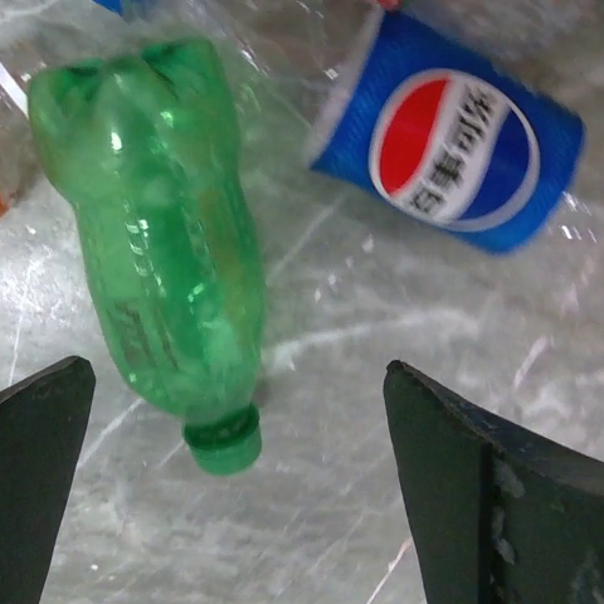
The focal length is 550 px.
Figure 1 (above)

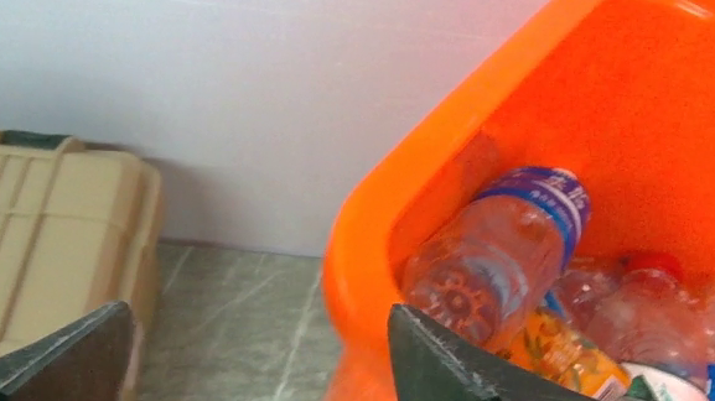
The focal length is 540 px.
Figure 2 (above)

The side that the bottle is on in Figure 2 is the right.
